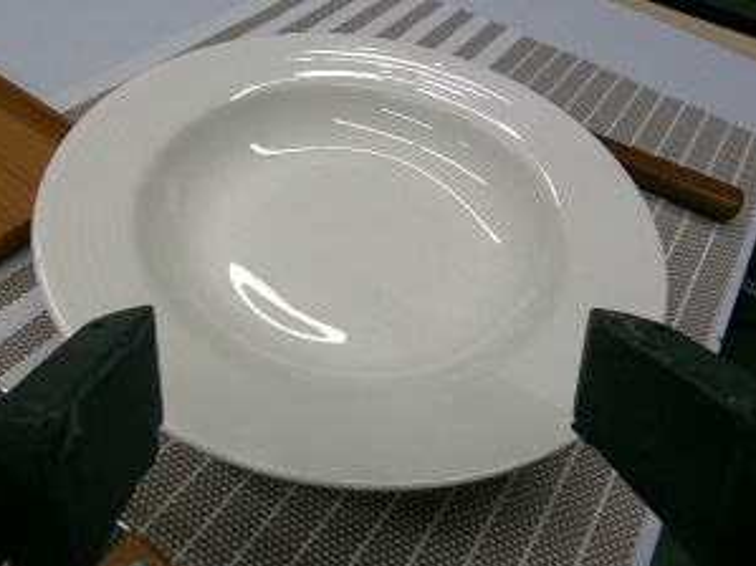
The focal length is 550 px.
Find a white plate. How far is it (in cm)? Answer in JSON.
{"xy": [370, 226], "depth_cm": 22.0}
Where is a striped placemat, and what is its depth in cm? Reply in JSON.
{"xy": [519, 536], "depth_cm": 15.8}
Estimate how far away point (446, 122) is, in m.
0.241
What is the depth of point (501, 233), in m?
0.215
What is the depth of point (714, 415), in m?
0.063
